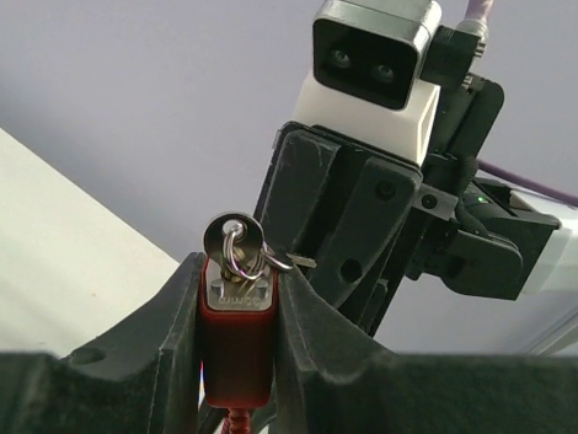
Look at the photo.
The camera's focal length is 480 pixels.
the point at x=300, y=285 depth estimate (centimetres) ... 12
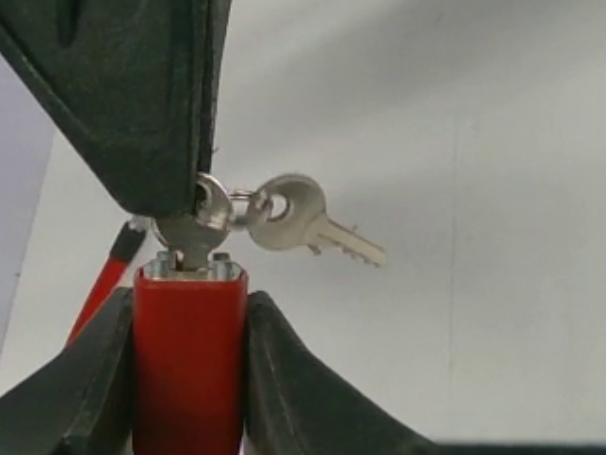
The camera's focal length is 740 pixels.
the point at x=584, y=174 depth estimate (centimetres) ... 28
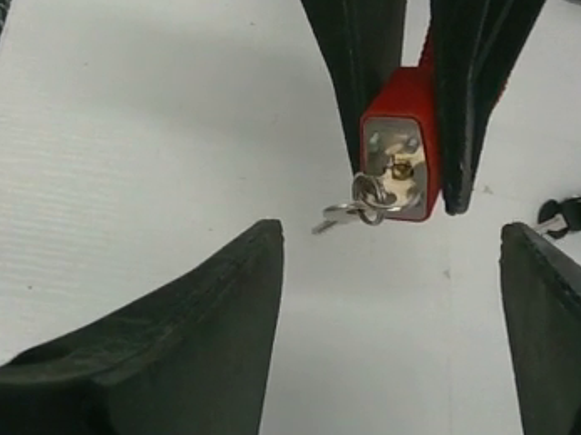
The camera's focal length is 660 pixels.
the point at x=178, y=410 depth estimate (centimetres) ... 8
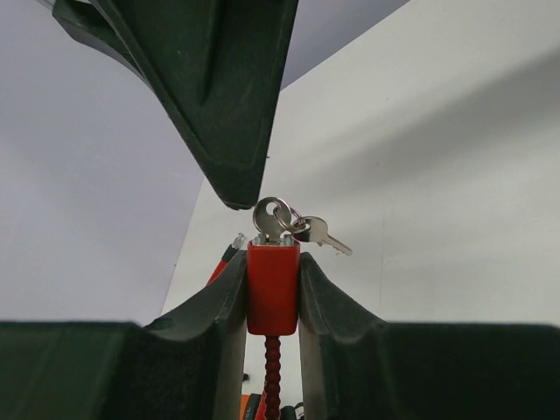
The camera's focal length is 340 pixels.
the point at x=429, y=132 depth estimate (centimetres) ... 34
